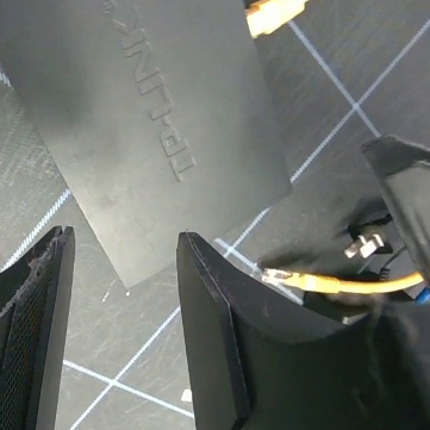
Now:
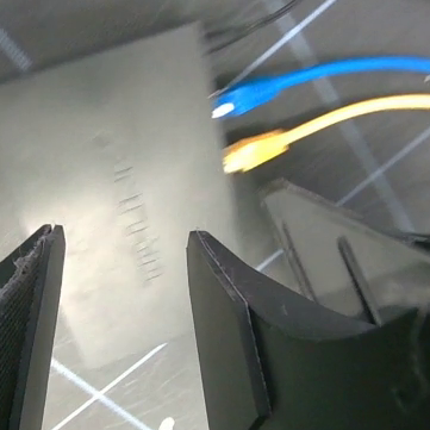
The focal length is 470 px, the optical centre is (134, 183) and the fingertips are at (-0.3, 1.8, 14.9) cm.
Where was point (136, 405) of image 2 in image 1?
[153, 384]
